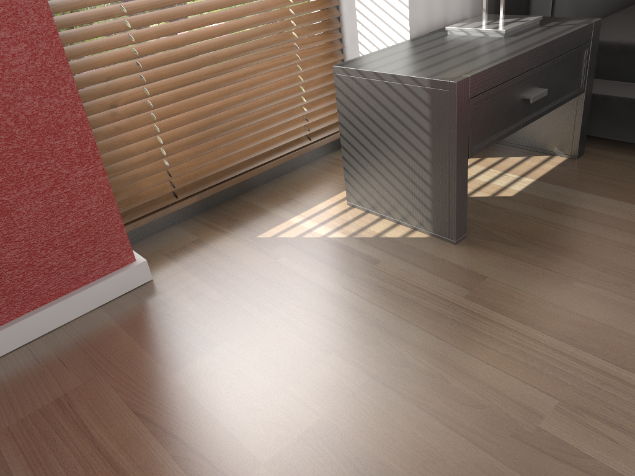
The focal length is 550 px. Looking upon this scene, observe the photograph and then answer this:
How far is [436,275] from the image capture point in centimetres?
132

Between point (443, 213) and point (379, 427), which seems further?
point (443, 213)

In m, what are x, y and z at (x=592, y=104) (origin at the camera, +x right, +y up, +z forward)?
(0.88, 0.43, 1.75)

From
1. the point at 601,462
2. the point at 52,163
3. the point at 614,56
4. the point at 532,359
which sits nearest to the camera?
the point at 601,462

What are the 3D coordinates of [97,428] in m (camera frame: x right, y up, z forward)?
(-0.41, -0.36, 1.03)

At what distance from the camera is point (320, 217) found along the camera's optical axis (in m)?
1.65

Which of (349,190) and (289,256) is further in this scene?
(349,190)

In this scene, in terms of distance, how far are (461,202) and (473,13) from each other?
0.88 metres

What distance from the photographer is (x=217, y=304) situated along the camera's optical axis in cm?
132

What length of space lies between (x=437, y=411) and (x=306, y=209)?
865mm

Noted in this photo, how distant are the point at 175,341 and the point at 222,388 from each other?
0.20 metres

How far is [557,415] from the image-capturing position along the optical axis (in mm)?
930

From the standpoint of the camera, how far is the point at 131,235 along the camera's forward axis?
5.34ft

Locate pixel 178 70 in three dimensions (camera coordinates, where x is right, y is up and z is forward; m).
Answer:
(-0.39, 0.47, 1.53)

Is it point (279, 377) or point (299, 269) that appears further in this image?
point (299, 269)

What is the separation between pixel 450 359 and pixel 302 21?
47.4 inches

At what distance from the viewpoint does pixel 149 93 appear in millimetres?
1495

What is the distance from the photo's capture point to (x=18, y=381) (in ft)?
3.84

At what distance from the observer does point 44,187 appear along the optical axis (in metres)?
1.22

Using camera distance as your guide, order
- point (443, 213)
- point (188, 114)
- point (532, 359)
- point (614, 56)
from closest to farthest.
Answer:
point (532, 359) → point (443, 213) → point (188, 114) → point (614, 56)

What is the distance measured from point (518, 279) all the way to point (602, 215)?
39cm

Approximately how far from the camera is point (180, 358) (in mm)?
1172

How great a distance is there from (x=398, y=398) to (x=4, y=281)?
894mm
